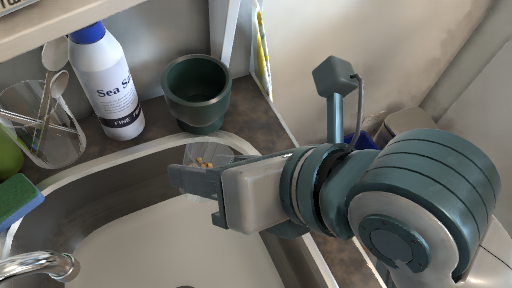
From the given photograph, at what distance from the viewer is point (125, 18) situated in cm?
48.8

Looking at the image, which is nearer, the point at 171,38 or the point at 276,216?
the point at 276,216

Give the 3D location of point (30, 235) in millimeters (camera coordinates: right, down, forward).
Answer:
(-340, 138, 522)

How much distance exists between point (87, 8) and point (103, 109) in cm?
24.1

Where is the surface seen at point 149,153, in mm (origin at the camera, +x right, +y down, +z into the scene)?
(-176, 16, 574)

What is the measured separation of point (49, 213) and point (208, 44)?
376 millimetres

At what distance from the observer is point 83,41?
1.368ft

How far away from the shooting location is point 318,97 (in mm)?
1143

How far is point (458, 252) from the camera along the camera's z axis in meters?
0.175

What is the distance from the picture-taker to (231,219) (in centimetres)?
25.7

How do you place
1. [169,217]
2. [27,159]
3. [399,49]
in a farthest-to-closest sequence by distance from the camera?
[399,49] > [169,217] > [27,159]

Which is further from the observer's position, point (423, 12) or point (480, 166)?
point (423, 12)

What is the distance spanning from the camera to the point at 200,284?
61.9cm

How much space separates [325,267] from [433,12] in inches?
35.46

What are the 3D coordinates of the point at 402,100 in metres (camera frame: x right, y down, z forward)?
(0.621, -0.184, 1.470)

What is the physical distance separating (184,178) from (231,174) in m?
0.119

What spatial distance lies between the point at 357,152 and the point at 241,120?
387 millimetres

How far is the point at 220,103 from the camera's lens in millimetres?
529

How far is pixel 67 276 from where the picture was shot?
329mm

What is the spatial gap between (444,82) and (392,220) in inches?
57.63

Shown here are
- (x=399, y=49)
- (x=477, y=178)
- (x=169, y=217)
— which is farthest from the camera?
(x=399, y=49)

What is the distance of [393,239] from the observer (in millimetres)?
186

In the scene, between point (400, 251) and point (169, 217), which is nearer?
point (400, 251)
